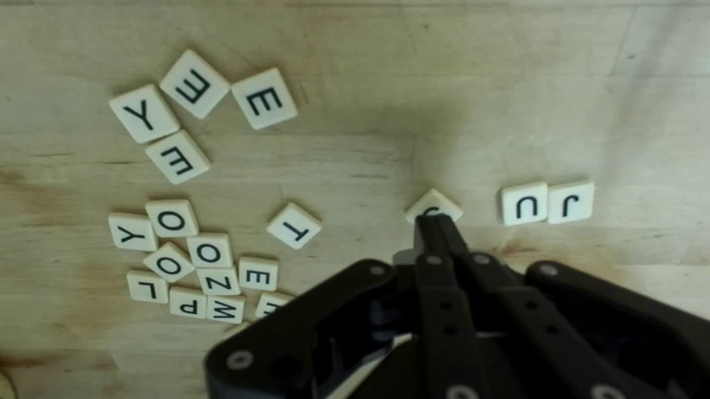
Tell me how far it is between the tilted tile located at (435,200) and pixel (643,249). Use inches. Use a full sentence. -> Going straight from the tilted tile located at (435,200) to pixel (643,249) covers 4.2 inches.
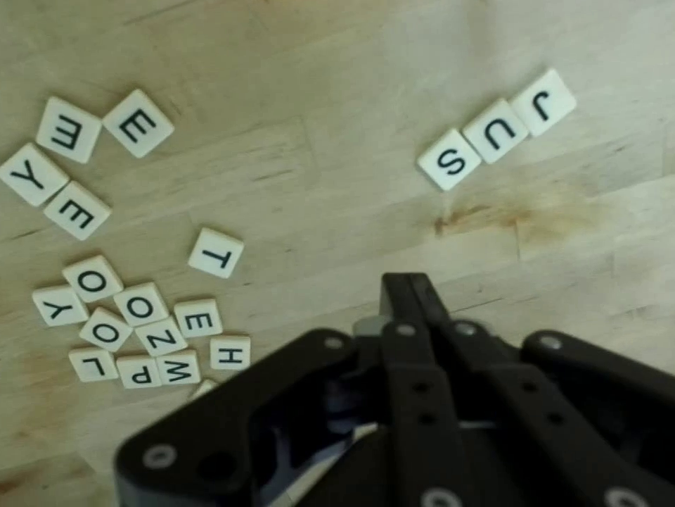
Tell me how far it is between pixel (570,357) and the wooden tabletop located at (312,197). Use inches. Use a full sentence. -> Going straight from pixel (570,357) to the wooden tabletop located at (312,197) covers 4.7 inches.
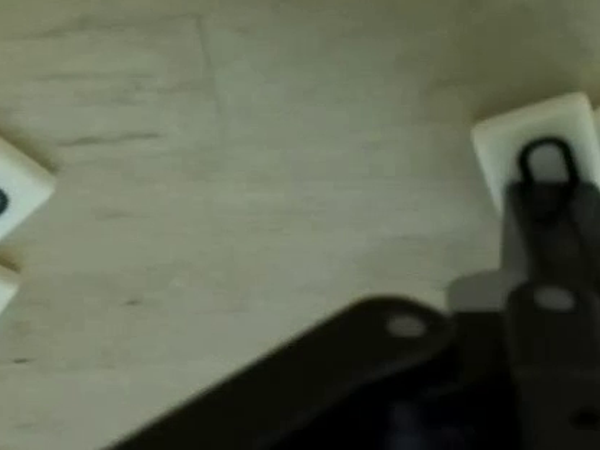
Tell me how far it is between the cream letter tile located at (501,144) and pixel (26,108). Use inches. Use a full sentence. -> Going straight from the cream letter tile located at (501,144) to pixel (26,108) covers 2.9 inches.
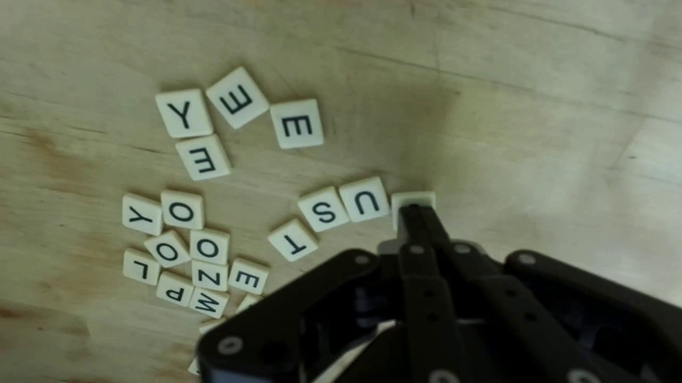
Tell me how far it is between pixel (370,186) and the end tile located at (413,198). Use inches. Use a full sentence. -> Going straight from pixel (370,186) to the end tile located at (413,198) covers 0.8 inches.
